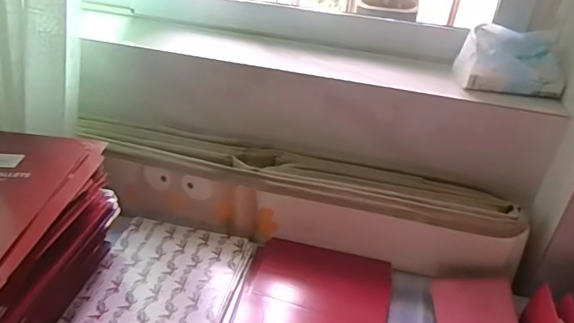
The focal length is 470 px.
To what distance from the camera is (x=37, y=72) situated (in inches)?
23.97

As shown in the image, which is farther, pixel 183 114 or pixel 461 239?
pixel 183 114

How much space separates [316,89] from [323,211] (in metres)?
0.347

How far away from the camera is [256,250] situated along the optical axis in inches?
26.33

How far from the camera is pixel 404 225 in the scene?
0.649m

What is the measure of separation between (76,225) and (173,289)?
0.147 m

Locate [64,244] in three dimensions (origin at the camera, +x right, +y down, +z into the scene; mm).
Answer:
(-234, 87, 499)

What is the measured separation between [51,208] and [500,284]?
526mm

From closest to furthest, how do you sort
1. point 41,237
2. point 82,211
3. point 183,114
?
point 41,237 → point 82,211 → point 183,114

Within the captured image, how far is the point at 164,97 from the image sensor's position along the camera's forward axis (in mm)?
765

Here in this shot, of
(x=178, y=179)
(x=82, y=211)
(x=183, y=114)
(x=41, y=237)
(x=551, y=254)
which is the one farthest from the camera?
(x=183, y=114)

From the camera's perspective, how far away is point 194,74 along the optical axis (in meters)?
0.780

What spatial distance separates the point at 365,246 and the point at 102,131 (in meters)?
0.421

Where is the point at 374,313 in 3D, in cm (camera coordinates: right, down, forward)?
(11.0, 19.1, 59.5)

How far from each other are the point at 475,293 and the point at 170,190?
1.435 ft

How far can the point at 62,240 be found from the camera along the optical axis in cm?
49.3

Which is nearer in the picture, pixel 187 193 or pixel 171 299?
pixel 171 299

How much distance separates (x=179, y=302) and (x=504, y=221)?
0.422m

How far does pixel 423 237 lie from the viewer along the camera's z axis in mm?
643

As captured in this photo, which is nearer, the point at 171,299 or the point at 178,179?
the point at 171,299

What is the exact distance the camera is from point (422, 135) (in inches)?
39.98

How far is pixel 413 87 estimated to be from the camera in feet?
2.246

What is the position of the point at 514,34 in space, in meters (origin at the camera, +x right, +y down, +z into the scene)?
(0.314, -0.175, 0.653)
